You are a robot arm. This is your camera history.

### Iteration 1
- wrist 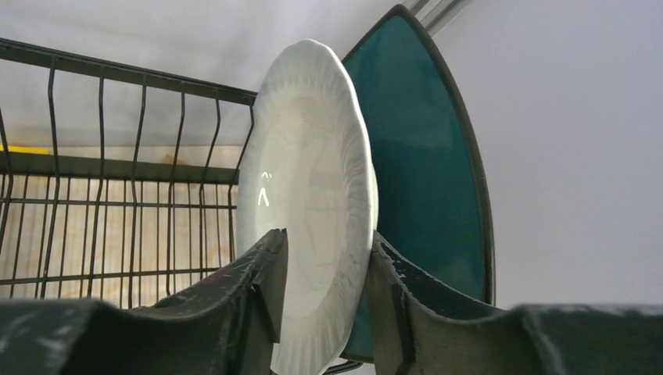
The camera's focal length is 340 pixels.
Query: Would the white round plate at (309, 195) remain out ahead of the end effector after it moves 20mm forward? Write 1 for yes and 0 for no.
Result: 1
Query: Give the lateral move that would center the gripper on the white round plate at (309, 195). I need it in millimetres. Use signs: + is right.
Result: -9

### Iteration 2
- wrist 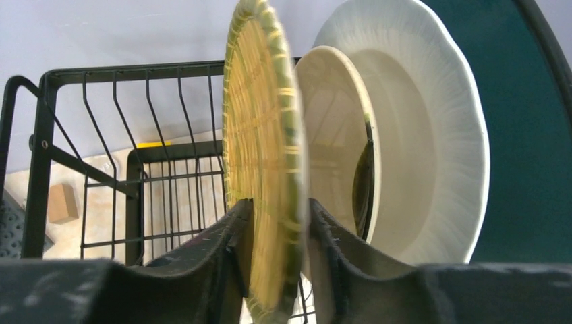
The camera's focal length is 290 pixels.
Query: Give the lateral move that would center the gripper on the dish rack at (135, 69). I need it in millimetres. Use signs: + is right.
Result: -111
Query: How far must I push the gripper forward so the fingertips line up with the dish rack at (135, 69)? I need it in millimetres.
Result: 118
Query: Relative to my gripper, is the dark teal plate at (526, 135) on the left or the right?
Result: right
